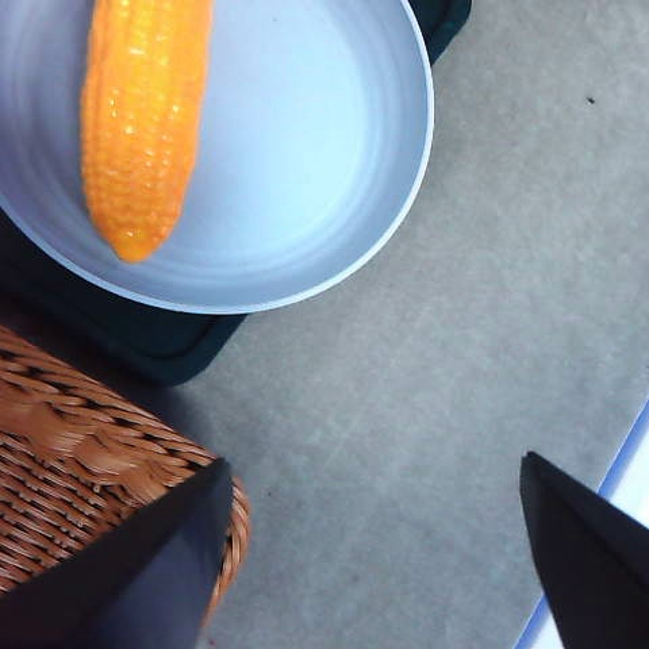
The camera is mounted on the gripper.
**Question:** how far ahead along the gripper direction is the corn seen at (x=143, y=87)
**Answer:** Roughly 0.167 m.

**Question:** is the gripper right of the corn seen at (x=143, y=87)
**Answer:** Yes.

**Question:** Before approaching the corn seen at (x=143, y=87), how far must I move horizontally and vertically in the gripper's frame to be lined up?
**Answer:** Left: 0.097 m and up: 0.074 m.

